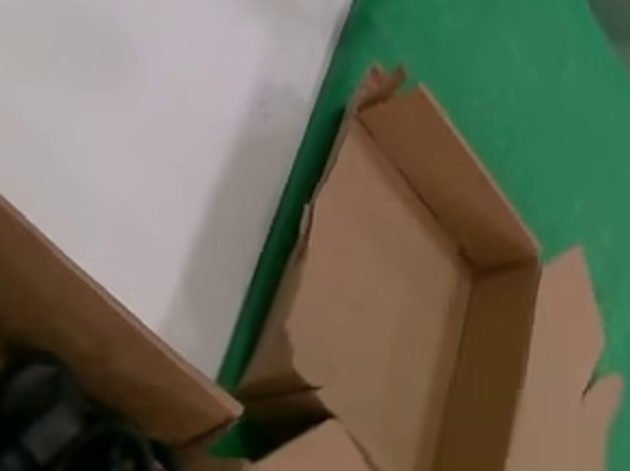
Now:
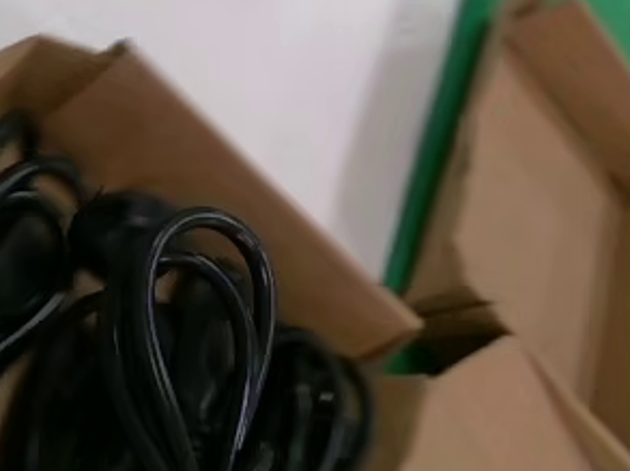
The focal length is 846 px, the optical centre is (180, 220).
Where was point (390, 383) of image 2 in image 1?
[213, 466]
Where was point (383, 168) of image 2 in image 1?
[232, 250]
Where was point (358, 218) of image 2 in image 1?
[202, 299]
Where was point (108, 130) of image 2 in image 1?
out of view
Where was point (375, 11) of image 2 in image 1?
[232, 98]
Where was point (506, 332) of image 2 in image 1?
[330, 415]
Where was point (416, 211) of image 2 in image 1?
[261, 292]
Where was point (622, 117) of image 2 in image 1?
[468, 199]
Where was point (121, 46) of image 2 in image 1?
out of view
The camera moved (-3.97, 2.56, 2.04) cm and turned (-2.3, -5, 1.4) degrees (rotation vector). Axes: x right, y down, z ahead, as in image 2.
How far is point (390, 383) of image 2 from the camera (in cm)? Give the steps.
Same point in image 1: (213, 466)
Lens distortion: small
Corrected for the turn = (213, 466) rotated by (2.3, 5, -1.4) degrees = (292, 429)
Disparity in x = 292 - 390 = -98 px
Pixels from centre = 292 - 180 = 112 px
Depth = (focal length × move right - pixels from centre × move ahead) / disparity = (846 × (-3.97) - 112 × 2.04) / (-98) = (-3358.62 - 228.48) / (-98) = -3587.1 / (-98) = 36.6 cm
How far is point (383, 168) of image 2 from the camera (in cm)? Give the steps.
Same point in image 1: (232, 250)
Lens distortion: small
Corrected for the turn = (232, 250) rotated by (2.3, 5, -1.4) degrees = (307, 214)
Disparity in x = 307 - 383 = -76 px
Pixels from centre = 307 - 180 = 127 px
Depth = (focal length × move right - pixels from centre × move ahead) / disparity = (846 × (-3.97) - 127 × 2.04) / (-76) = (-3358.62 - 259.08) / (-76) = -3617.7 / (-76) = 47.6 cm
